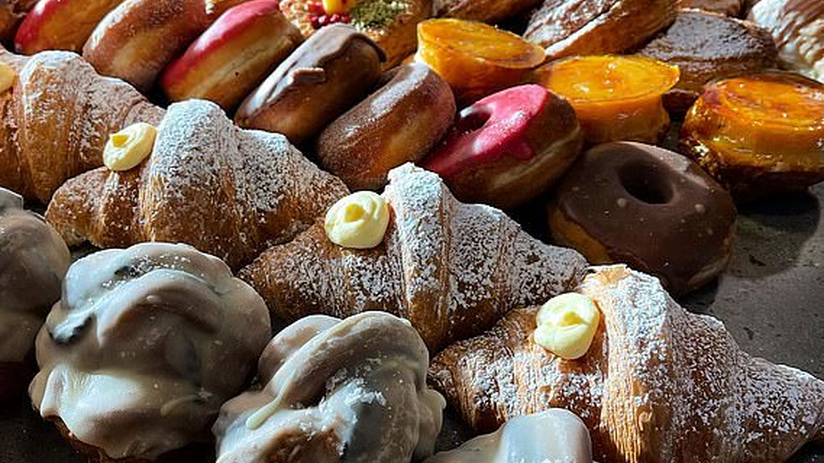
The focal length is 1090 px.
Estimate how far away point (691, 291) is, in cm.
52.6
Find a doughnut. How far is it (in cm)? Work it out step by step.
Pixel: (645, 214)
Endpoints: (559, 184), (730, 243)
Size in the image = sqrt((730 - 559)^2 + (243 - 184)^2) = 181 px
Real size ≈ 8.7 cm
Distance from the camera = focal length * real size / size in the image = 1090 * 8.7 / 181 = 52.4 cm
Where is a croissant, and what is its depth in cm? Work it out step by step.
Pixel: (419, 265)
Endpoints: (242, 274), (581, 259)
Size in the image = sqrt((581 - 242)^2 + (274 - 259)^2) = 339 px
Real size ≈ 14.9 cm
Distance from the camera = focal length * real size / size in the image = 1090 * 14.9 / 339 = 47.9 cm
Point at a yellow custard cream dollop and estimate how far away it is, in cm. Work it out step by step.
Pixel: (358, 220)
Endpoints: (328, 233), (388, 207)
Size in the image = sqrt((388 - 328)^2 + (233 - 207)^2) = 65 px
Real size ≈ 2.9 cm
Distance from the camera = focal length * real size / size in the image = 1090 * 2.9 / 65 = 48.6 cm
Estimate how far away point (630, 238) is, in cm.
51.7
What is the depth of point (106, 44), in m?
0.608
